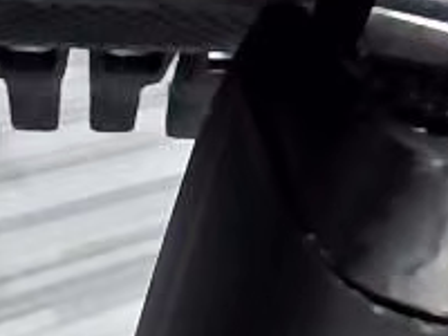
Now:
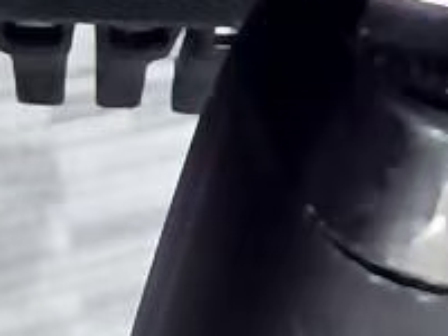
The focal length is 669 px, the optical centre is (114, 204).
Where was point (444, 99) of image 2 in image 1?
on the gripper
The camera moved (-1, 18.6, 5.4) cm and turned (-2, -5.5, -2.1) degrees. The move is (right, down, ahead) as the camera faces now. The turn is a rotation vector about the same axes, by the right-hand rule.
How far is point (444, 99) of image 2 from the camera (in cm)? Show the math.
In image 1: it moves with the camera, so can't triangulate
Depth by eye ~ 5.5 cm
